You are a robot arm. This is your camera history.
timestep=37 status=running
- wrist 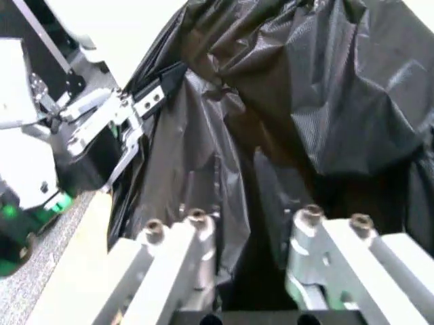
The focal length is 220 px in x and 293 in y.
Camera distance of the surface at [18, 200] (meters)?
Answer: Around 0.15 m.
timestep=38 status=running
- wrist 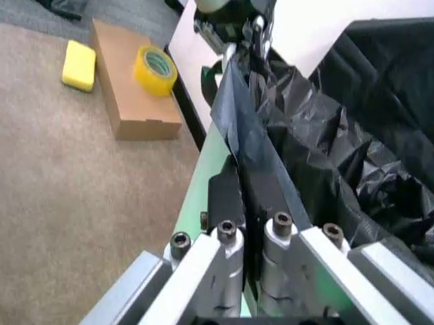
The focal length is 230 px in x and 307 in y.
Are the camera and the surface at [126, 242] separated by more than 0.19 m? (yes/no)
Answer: Yes
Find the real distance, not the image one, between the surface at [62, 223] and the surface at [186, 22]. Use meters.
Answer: The distance is about 0.60 m.
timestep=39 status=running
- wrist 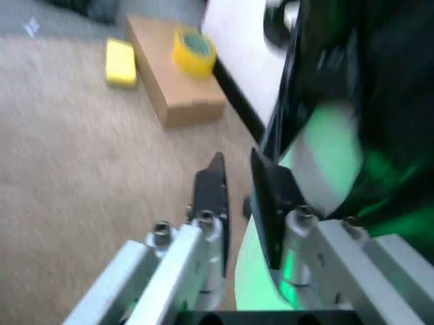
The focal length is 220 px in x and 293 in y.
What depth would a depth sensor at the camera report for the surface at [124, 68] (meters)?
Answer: 0.54 m.
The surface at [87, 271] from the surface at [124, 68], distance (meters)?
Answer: 0.38 m or so.
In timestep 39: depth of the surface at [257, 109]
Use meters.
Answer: It's about 0.65 m away.
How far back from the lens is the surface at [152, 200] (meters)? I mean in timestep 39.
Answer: It's 0.42 m away.
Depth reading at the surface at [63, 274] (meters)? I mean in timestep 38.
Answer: I'd say 0.37 m.
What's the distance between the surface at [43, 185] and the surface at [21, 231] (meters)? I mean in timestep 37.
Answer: Approximately 0.03 m.
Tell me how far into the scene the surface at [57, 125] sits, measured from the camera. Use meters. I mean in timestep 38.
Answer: It's 0.49 m away.
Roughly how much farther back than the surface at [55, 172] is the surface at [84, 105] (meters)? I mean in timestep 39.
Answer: That's about 0.10 m.
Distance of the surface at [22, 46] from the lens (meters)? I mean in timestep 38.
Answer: Roughly 0.53 m.
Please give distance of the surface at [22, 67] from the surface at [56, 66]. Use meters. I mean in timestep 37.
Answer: The distance is about 1.14 m.
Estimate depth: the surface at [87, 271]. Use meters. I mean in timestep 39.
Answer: That's 0.31 m.
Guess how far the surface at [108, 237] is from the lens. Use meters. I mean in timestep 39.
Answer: Roughly 0.35 m.
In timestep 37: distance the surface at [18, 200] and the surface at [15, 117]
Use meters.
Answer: 0.04 m or so.
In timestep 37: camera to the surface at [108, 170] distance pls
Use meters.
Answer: About 0.17 m.
